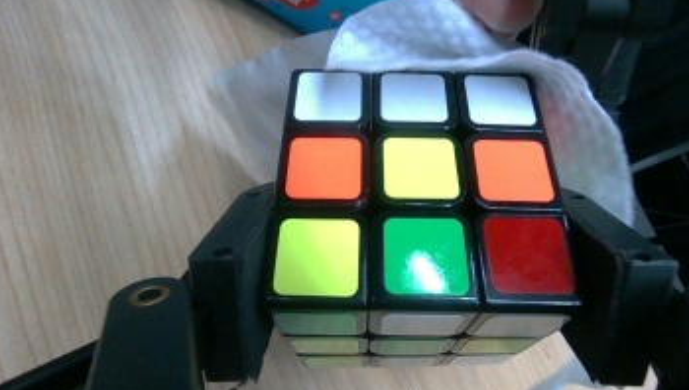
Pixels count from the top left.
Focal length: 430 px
What is the distance between the camera and point (170,211)? (in centimeters)
=> 16 cm
Who is nearer to the camera, point (447,69) or point (79,389)?
=> point (79,389)
what depth is point (254,337) at
(in centimeters)
=> 7 cm
Camera-to-point (302,225) range? (in centimeters)
=> 8 cm
If I'm looking through this camera, how far away is point (219,369)? (in centimeters)
=> 7 cm
Please tell me the depth of point (54,349) as seen from the camera. (in centimeters)
=> 12 cm
